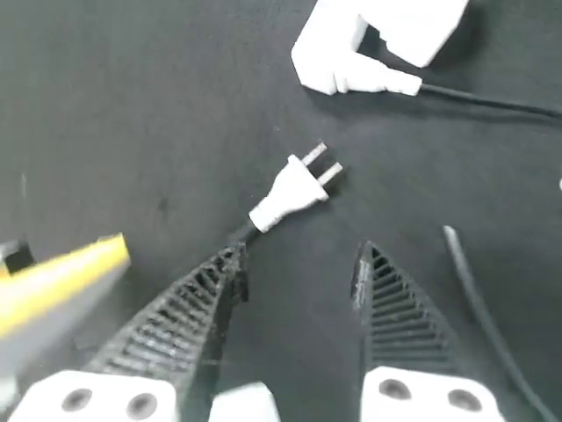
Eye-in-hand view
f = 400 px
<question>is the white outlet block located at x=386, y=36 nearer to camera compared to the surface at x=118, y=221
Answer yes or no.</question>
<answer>yes</answer>
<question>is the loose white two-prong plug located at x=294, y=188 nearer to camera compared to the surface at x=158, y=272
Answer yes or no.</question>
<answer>yes</answer>
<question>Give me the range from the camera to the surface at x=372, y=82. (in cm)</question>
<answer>Around 19.0 centimeters.</answer>
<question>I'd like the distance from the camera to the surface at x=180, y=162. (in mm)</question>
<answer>Looks like 233 millimeters.</answer>
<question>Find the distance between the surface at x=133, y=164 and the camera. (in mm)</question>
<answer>Estimated at 244 millimeters.</answer>
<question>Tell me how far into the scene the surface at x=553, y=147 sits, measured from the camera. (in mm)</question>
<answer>Approximately 176 millimeters.</answer>
